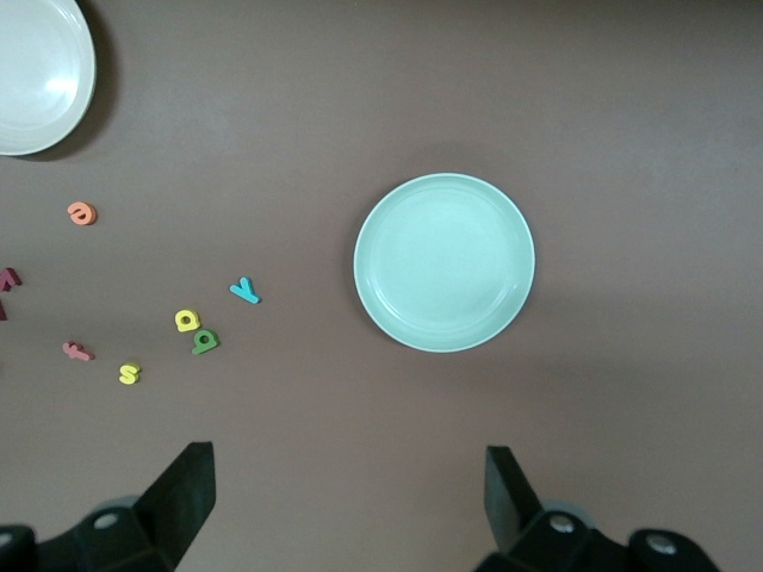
Move the jaws to point at the blue plate near [444, 249]: how far each way? Measure in mm. Reply in plain English. Answer: Before approaching the blue plate near [444, 249], the arm must first move 81 mm right and 61 mm up.
Along the approach vector, what's the offset from the TCP to the blue plate near [444, 249]? Measure in mm. Reply in plain English. Answer: The remaining forward travel before the fingers are even with the blue plate near [444, 249] is 367 mm.
